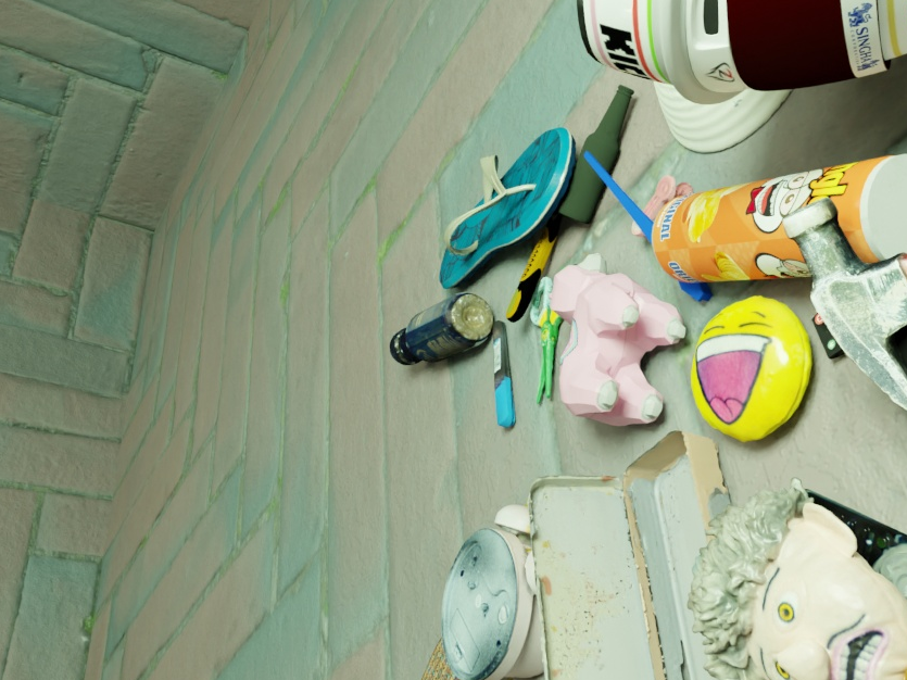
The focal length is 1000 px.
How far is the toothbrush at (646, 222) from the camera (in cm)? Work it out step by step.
Opposite edges: (582, 157), (708, 300)
True span across the line of sight ≈ 14.8 cm
Span in the image = √((708 − 582)² + (300 − 157)²) = 191 px
Distance = focal length × true span / span in the image = 1000 × 14.8 / 191 = 77.5 cm
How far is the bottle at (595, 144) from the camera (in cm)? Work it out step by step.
Opposite edges: (625, 86), (572, 220)
True span across the line of sight ≈ 12.8 cm
Span in the image = √((625 − 572)² + (220 − 86)²) = 144 px
Distance = focal length × true span / span in the image = 1000 × 12.8 / 144 = 88.9 cm
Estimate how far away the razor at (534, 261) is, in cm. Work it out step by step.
Opposite edges: (558, 214), (512, 322)
True span across the line of sight ≈ 10.8 cm
Span in the image = √((558 − 512)² + (322 − 214)²) = 117 px
Distance = focal length × true span / span in the image = 1000 × 10.8 / 117 = 92.3 cm
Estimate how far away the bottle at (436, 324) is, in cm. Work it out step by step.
Opposite edges: (394, 359), (490, 305)
True span across the line of sight ≈ 11.4 cm
Span in the image = √((490 − 394)² + (359 − 305)²) = 110 px
Distance = focal length × true span / span in the image = 1000 × 11.4 / 110 = 103.6 cm
